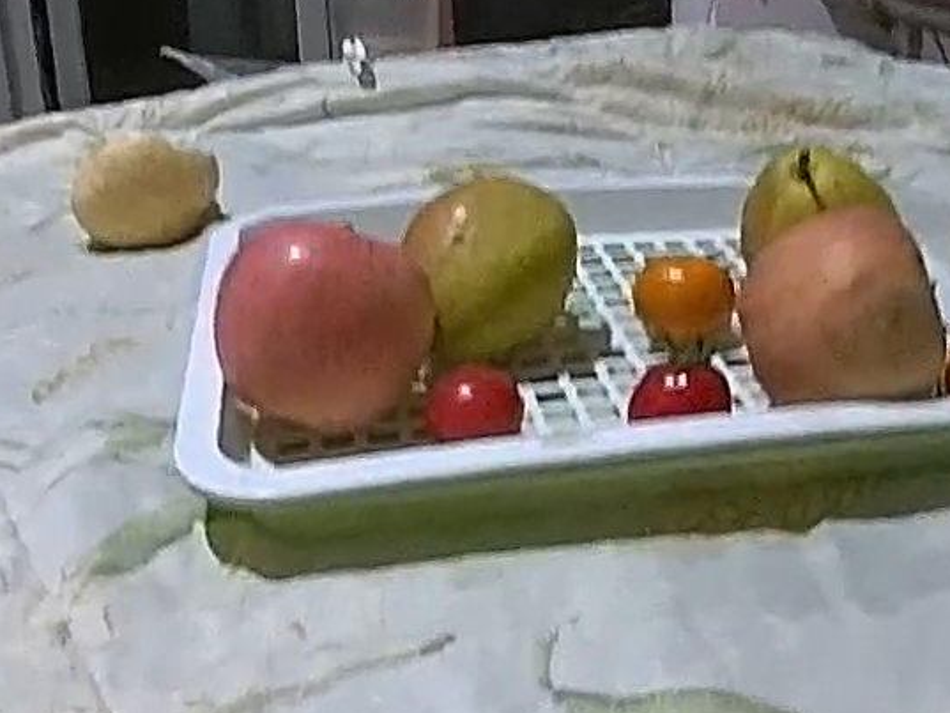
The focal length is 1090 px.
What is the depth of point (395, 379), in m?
0.352
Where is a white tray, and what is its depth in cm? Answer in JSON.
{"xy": [628, 446], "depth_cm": 31.5}
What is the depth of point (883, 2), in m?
0.876
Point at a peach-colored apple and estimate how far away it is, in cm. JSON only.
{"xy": [841, 306], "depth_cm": 32.8}
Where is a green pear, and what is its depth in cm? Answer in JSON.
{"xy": [492, 264], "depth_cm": 38.7}
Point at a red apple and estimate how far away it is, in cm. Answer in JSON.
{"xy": [319, 322], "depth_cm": 33.4}
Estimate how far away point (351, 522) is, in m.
0.332
